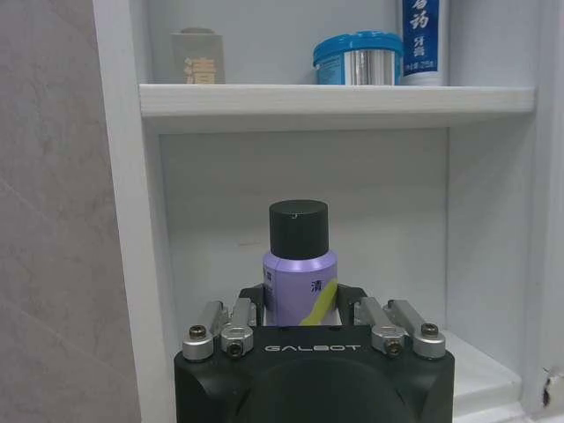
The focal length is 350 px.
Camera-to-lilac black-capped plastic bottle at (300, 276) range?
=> roughly 182 millimetres
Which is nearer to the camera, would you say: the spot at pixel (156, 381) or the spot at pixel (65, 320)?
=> the spot at pixel (156, 381)
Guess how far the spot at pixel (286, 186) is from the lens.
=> roughly 301 millimetres
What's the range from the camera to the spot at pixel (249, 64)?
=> roughly 283 millimetres
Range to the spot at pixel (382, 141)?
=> roughly 314 millimetres
